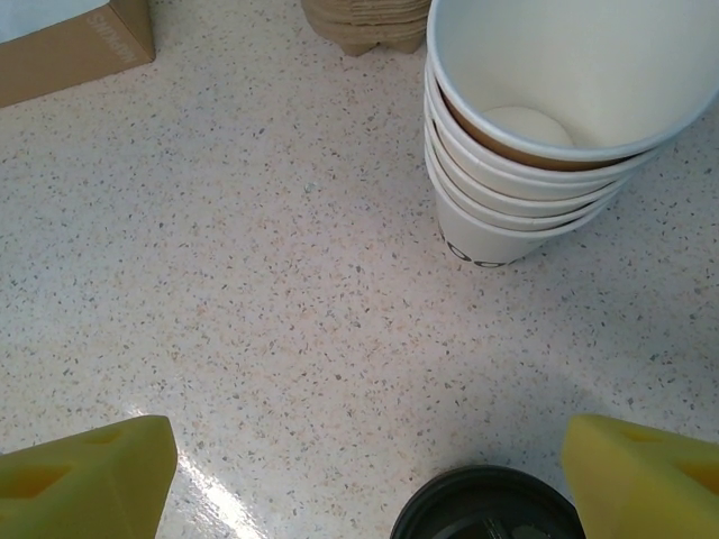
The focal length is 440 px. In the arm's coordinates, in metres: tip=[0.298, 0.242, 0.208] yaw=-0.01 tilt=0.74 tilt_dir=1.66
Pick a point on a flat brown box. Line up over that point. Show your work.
Flat brown box: pixel (67, 38)
Where the gripper would land: (395, 411)
Offset right in the image ≈ -0.236 m
Offset up in the image ≈ 0.268 m
Image right, in the arm's axes = (cos(yaw), sin(yaw)) = (cos(-0.01), sin(-0.01)) = (1.000, -0.010)
Image up, in the arm's axes = (-sin(yaw), cos(yaw)) = (0.010, 1.000)
Move = offset right × image right + offset up × image up = -0.236 × (1.000, -0.010) + 0.268 × (0.010, 1.000) = (-0.233, 0.270) m
New position = tip + move = (0.298, 0.242) + (-0.233, 0.270) = (0.065, 0.512) m
Distance to move = √((-0.233)² + 0.270²) = 0.357 m
Lined up to begin with (within 0.02 m)? 0.357 ≥ 0.02, so no
